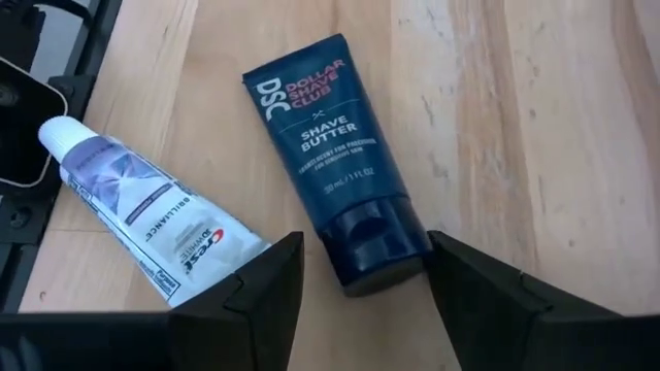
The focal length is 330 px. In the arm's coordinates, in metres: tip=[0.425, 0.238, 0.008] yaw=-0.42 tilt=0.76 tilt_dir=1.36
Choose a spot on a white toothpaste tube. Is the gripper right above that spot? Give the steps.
White toothpaste tube: at (155, 223)
Where the gripper would land: (363, 244)
Gap right in the picture ~ -0.067 m
Gap up in the picture ~ 0.006 m
Picture right, in the arm's axes = (cos(yaw), sin(yaw)) = (cos(-0.42), sin(-0.42)) = (0.913, -0.408)
Picture up, in the arm's axes = (-sin(yaw), cos(yaw)) = (0.408, 0.913)
Move = gap right * picture right + gap up * picture up = -0.067 * (0.913, -0.408) + 0.006 * (0.408, 0.913) = (-0.059, 0.033) m
New position = tip + move = (0.425, 0.238) + (-0.059, 0.033) = (0.366, 0.271) m
Distance to move = sqrt((-0.059)**2 + 0.033**2) = 0.068 m
Lined up (within 0.02 m)? 0.068 >= 0.02, so no
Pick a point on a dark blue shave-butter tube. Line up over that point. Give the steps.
Dark blue shave-butter tube: at (329, 144)
Where the gripper would land: (363, 244)
Gap right in the picture ~ -0.007 m
Gap up in the picture ~ 0.025 m
Picture right, in the arm's axes = (cos(yaw), sin(yaw)) = (cos(-0.42), sin(-0.42)) = (0.913, -0.408)
Picture up, in the arm's axes = (-sin(yaw), cos(yaw)) = (0.408, 0.913)
Move = gap right * picture right + gap up * picture up = -0.007 * (0.913, -0.408) + 0.025 * (0.408, 0.913) = (0.004, 0.026) m
New position = tip + move = (0.425, 0.238) + (0.004, 0.026) = (0.429, 0.264) m
Distance to move = sqrt(0.004**2 + 0.026**2) = 0.026 m
Lined up before moving (within 0.02 m)? 0.026 >= 0.02, so no
